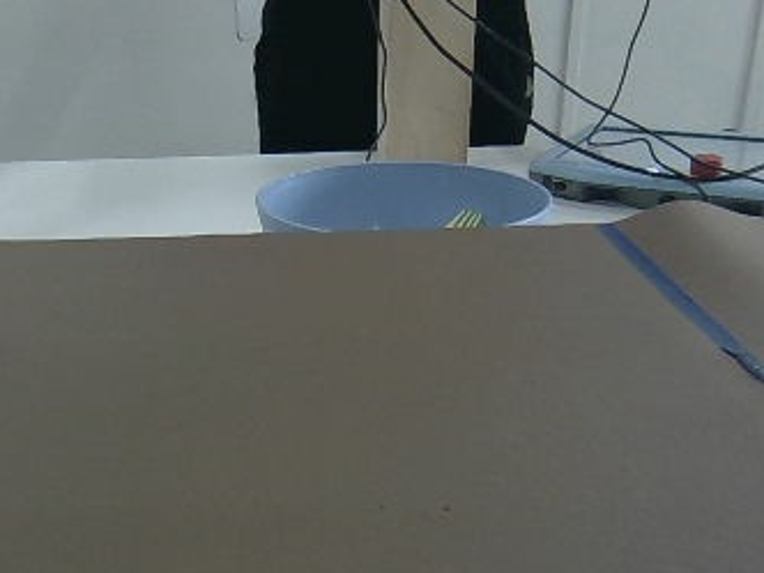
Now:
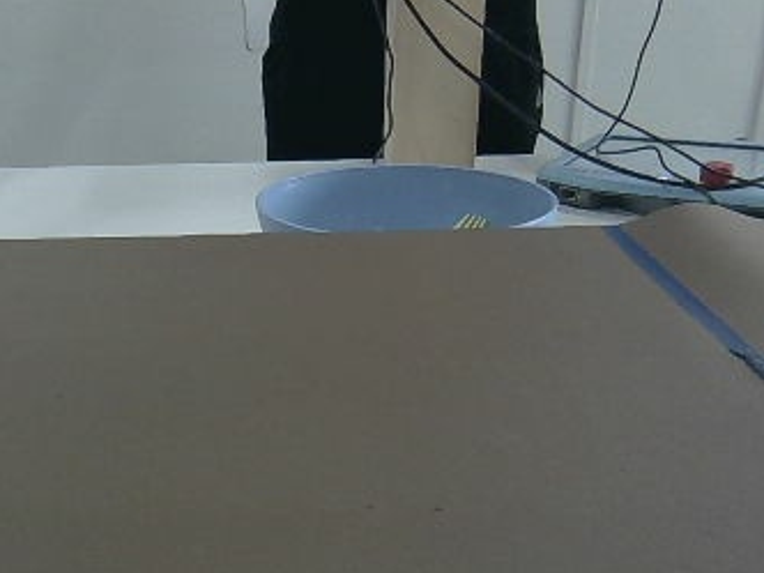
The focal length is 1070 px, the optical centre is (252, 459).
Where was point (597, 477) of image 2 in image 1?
[598, 477]
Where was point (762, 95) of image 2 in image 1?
[750, 82]
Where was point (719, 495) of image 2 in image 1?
[714, 494]
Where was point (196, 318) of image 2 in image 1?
[205, 321]
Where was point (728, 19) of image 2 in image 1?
[715, 6]
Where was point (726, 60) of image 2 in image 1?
[713, 47]
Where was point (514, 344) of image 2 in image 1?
[514, 345]
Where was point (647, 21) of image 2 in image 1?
[637, 11]
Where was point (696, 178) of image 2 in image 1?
[686, 170]
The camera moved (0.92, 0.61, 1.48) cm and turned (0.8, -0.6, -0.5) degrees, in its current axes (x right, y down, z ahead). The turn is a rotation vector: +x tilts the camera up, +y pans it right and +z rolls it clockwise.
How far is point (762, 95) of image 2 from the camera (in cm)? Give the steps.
In image 1: (750, 82)
Lens distortion: small
Without the rotation = (750, 82) rotated by (-0.8, 0.6, 0.5) degrees = (764, 101)
Parallax in y = 101 - 95 = 6 px, too small to triangulate
Estimated depth: about 241.5 cm
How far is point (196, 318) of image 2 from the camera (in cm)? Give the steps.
In image 1: (205, 321)
Lens distortion: small
Without the rotation = (205, 321) rotated by (-0.8, 0.6, 0.5) degrees = (217, 336)
Parallax in x = 217 - 196 = 21 px
Pixels from centre = 217 - 252 = -35 px
Depth = (focal length * move right - pixels from centre * move ahead) / parallax = (1070 * 0.92 - (-35) * 1.48) / 21 = (984.4 - (-51.8)) / 21 = 1036.2 / 21 = 49.3 cm
